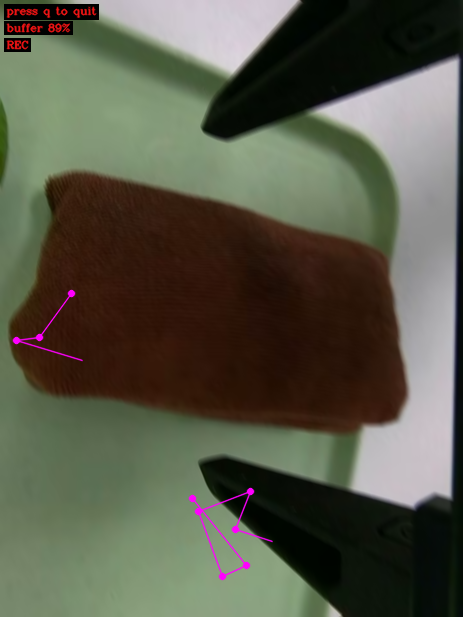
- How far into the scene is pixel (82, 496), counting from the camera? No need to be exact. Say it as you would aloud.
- One hundred sixty-three millimetres.
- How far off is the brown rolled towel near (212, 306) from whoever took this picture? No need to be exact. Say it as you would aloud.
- One hundred twenty-seven millimetres.
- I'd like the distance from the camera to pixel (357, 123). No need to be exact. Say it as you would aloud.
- Two hundred ten millimetres.
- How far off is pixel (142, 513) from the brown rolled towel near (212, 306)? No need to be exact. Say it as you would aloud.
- One hundred two millimetres.
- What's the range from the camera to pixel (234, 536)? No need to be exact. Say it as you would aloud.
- One hundred eighty-four millimetres.
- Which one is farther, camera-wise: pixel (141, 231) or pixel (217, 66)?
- Pixel (217, 66).
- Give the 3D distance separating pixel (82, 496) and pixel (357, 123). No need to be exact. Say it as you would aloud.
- Two hundred eleven millimetres.
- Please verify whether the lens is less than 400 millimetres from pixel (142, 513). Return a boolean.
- True
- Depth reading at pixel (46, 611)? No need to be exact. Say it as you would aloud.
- One hundred fifty-eight millimetres.
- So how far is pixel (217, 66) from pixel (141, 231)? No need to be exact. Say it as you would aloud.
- One hundred one millimetres.
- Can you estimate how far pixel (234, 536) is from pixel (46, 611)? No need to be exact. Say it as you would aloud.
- Eighty-one millimetres.
